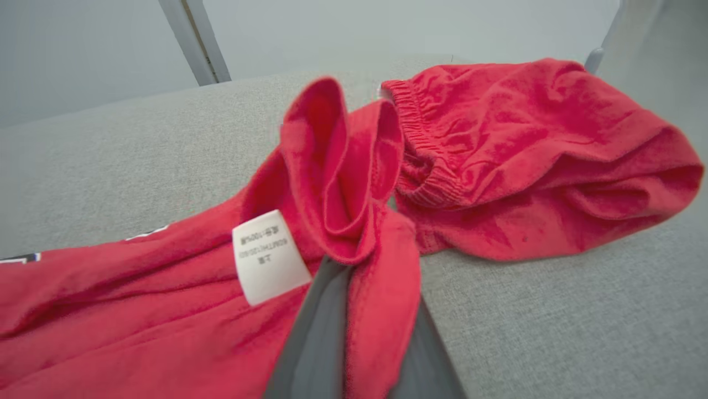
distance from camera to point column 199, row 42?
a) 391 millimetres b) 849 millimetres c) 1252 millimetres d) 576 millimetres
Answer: d
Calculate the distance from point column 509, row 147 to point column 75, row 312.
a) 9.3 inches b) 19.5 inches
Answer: a
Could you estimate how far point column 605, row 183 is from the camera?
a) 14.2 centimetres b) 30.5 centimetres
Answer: a
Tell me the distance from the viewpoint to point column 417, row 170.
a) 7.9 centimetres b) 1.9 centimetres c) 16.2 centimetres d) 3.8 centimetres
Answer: c
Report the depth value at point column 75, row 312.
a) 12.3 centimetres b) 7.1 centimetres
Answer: a
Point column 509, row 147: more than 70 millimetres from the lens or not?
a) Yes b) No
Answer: a
